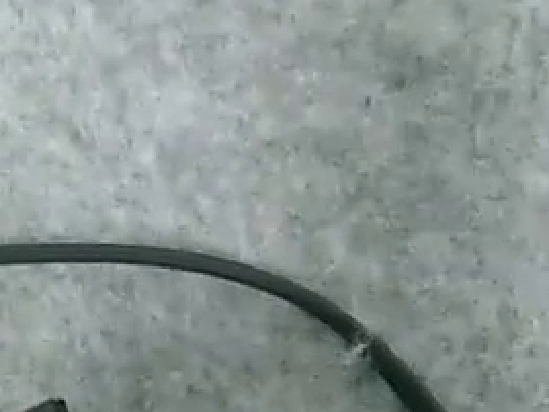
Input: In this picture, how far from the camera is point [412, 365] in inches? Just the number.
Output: 7.0
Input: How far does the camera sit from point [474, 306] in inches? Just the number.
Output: 7.2
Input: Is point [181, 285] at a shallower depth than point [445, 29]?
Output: Yep.
